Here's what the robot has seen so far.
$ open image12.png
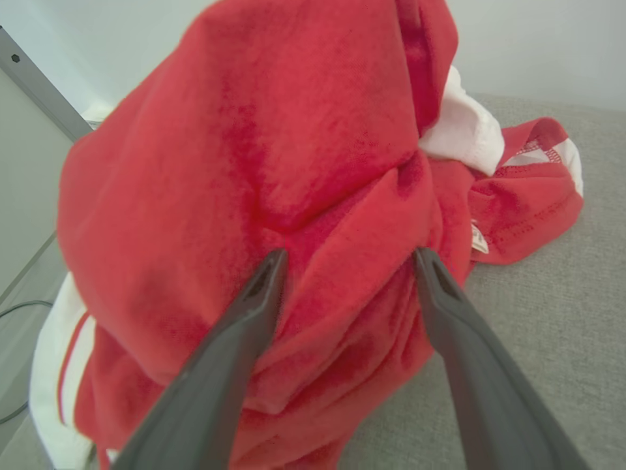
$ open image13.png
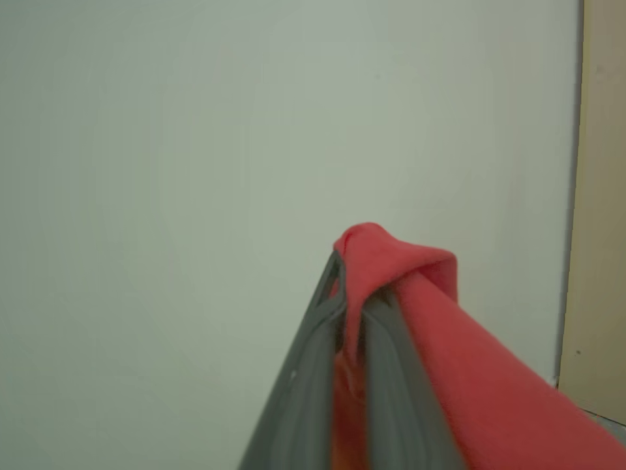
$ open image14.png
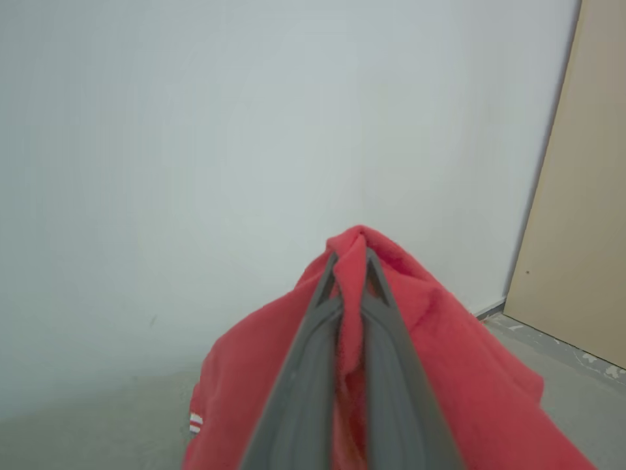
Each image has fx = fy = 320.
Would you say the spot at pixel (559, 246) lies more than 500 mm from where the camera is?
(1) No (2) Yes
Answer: 2
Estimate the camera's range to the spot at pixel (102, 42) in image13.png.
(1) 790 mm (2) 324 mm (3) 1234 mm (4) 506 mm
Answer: 2
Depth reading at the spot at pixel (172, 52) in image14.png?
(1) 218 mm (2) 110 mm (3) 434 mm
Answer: 3
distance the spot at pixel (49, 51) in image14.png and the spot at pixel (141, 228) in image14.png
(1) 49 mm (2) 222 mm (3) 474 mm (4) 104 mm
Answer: 2
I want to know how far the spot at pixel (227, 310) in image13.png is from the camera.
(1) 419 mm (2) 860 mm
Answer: 1
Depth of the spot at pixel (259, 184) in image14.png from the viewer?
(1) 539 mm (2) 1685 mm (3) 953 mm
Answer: 1
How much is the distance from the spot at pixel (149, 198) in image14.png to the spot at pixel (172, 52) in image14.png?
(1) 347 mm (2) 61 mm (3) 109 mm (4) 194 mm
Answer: 4
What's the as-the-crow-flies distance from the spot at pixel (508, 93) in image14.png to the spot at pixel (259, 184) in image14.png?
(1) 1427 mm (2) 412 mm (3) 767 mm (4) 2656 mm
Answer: 3
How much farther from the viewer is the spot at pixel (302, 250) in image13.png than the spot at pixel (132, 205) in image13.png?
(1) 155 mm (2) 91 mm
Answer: 2
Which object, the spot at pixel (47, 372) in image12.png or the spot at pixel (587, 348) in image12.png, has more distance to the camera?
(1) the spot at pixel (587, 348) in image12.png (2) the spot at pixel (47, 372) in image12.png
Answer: 2
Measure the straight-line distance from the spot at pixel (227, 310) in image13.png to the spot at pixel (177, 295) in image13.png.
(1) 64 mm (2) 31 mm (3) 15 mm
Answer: 1
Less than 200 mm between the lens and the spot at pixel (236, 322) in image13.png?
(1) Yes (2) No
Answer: 2
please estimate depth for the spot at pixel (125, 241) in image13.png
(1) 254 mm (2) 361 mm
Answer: 2
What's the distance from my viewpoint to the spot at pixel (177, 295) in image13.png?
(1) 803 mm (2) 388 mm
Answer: 2
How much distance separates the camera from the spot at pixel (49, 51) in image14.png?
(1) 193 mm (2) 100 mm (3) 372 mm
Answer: 3
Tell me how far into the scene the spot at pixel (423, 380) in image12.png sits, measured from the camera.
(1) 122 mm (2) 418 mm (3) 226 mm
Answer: 1
